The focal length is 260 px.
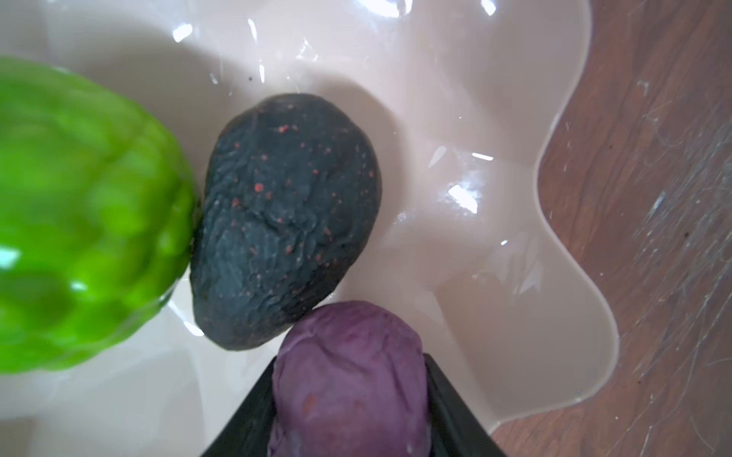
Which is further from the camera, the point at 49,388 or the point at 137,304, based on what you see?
the point at 49,388

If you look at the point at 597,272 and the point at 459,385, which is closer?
the point at 459,385

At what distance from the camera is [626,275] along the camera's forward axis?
16.3 centimetres

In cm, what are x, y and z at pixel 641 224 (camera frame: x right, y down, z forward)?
(18.2, 0.1, 16.1)

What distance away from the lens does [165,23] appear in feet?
0.279

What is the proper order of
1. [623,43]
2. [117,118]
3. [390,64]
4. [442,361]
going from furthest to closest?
[623,43] → [442,361] → [390,64] → [117,118]

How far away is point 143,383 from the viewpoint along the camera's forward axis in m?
0.113

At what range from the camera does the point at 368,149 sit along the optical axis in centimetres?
8.2

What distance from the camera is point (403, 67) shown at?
8.7 cm

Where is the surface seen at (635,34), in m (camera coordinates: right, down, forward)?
(0.162, -0.101, 0.146)

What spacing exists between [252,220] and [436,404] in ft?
0.236

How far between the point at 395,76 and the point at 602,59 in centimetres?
14.5

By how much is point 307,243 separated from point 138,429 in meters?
0.114

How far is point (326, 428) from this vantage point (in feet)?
0.216

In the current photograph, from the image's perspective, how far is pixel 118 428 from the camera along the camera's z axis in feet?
0.347

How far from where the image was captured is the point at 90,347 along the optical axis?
0.069 metres

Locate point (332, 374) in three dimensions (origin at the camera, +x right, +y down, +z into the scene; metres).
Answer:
(-0.005, 0.039, 0.070)

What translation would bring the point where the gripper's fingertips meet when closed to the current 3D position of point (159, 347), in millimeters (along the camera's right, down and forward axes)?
(-87, 3, 23)

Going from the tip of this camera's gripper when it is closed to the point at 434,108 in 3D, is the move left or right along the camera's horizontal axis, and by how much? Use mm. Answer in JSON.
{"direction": "right", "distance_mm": 30}

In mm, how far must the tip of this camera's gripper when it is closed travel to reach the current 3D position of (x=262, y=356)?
54

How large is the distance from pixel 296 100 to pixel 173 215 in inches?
1.86

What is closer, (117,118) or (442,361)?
(117,118)

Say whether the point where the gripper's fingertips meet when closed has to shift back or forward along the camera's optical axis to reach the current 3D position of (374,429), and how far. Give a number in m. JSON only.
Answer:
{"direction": "back", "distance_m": 0.029}

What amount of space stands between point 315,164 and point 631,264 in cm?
21.3

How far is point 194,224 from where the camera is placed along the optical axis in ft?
0.272

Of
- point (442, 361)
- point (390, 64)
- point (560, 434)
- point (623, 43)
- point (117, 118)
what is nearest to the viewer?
point (117, 118)

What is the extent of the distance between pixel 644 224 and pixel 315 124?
0.709 feet
